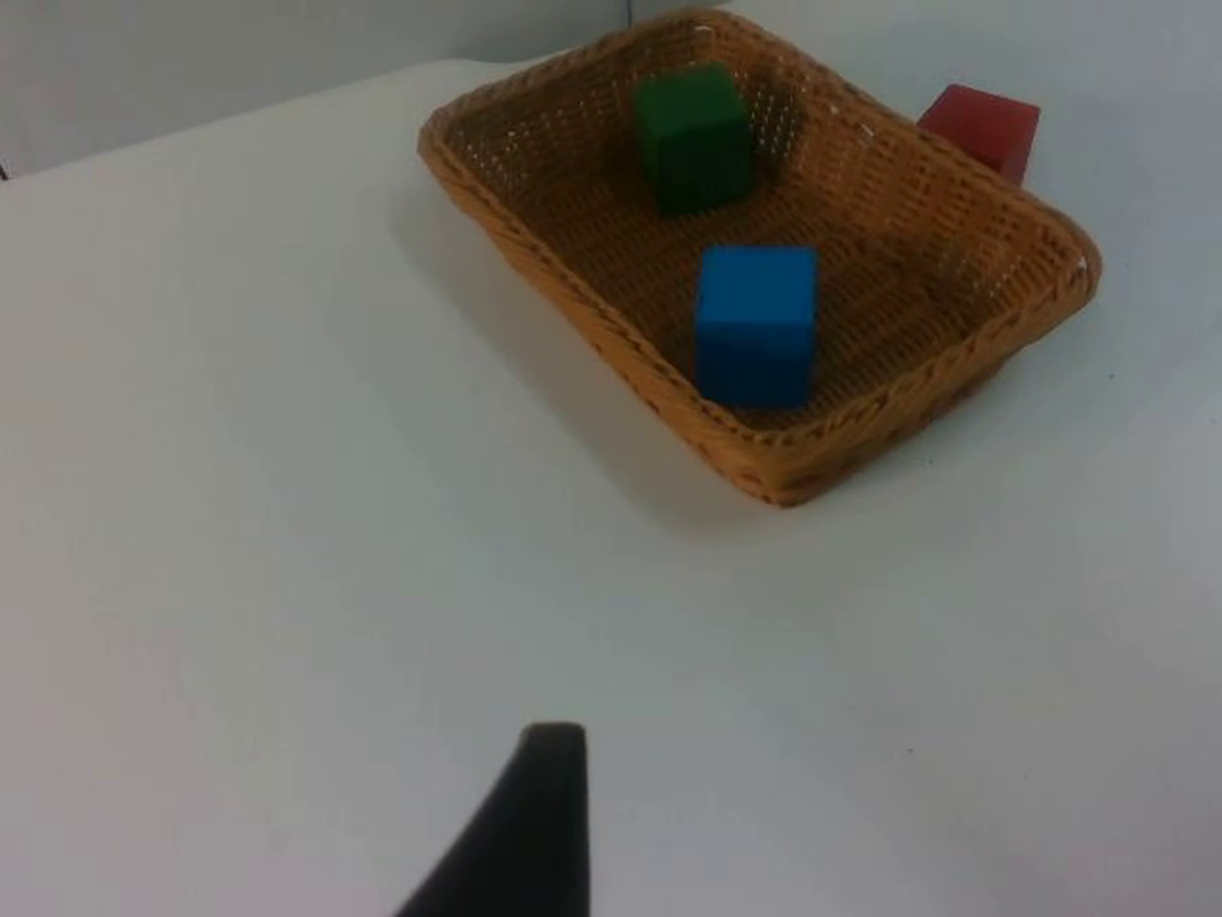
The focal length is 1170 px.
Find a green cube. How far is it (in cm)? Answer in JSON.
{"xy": [694, 132], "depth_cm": 57.2}
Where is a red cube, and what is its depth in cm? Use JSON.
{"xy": [990, 125], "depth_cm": 57.6}
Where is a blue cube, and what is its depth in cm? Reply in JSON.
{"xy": [757, 306], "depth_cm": 48.5}
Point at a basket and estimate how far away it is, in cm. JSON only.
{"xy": [948, 268], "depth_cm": 54.9}
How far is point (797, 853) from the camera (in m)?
0.402
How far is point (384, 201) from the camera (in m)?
0.652
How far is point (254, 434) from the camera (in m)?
0.544
